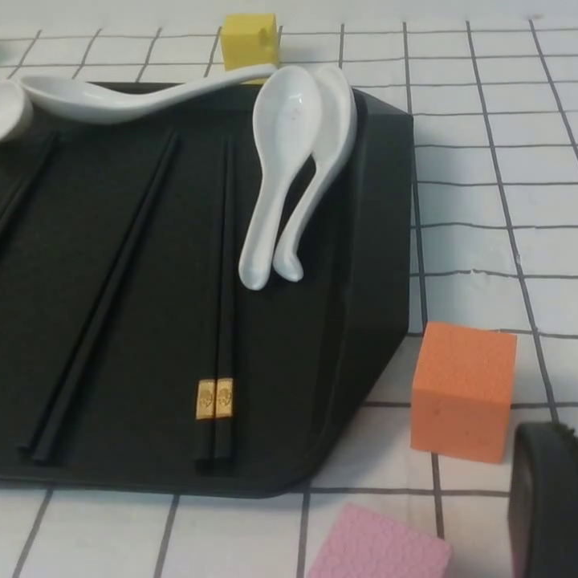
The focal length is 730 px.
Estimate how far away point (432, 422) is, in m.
0.271
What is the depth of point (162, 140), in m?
0.471
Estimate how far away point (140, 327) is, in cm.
34.8
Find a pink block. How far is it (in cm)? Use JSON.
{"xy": [380, 549], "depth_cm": 22.4}
